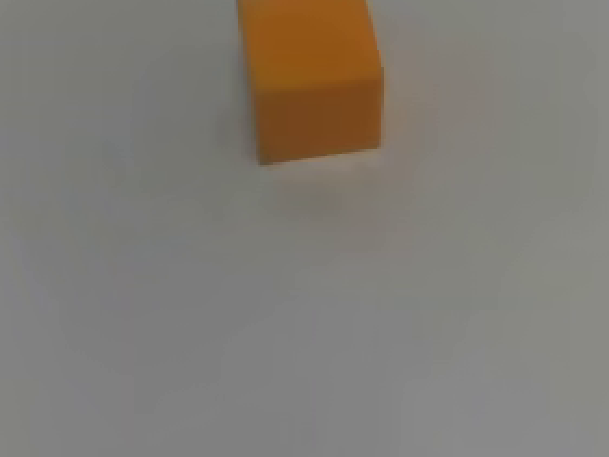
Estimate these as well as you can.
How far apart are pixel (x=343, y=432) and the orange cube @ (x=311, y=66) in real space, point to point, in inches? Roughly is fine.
4
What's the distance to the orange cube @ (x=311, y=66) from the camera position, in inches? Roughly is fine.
15
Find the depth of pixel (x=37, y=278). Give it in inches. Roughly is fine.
15
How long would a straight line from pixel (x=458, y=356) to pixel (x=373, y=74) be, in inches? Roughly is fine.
3
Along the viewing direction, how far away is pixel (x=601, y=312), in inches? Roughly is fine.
15
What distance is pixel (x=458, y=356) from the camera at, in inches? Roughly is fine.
14
